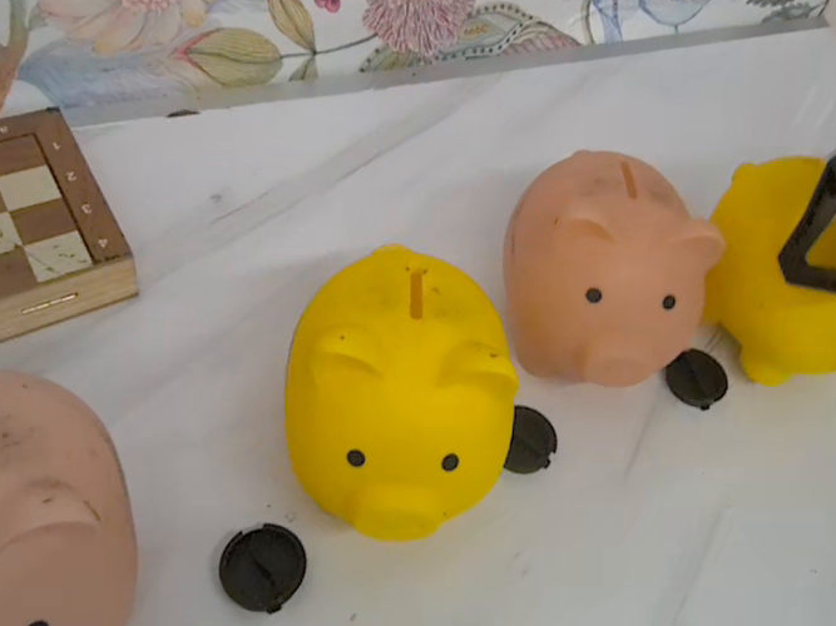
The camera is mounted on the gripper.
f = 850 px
width of the yellow piggy bank at (x=399, y=367)? (in inches) Format: JSON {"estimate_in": 3.5}
distance from camera to the yellow piggy bank at (x=399, y=367)? (in inches) Format: JSON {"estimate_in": 12.6}
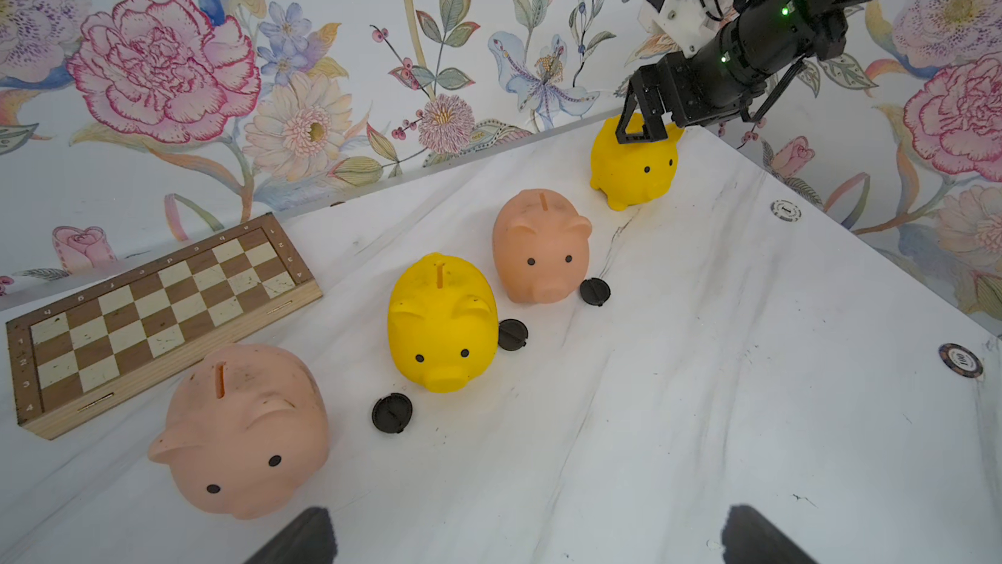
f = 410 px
distance from camera to the yellow piggy bank at (x=444, y=315)? (in inches) Format: JSON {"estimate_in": 12.8}
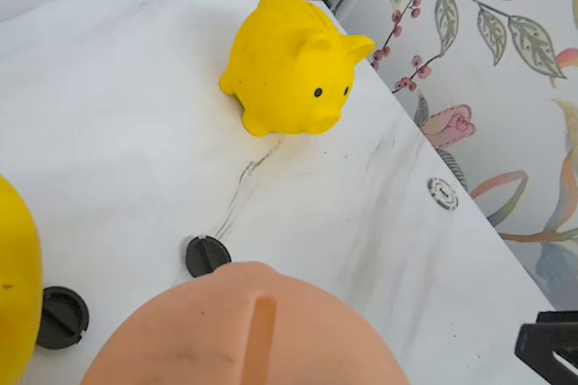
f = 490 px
distance from camera to the yellow piggy bank at (x=289, y=76)? (in inches) Format: JSON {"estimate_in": 15.4}
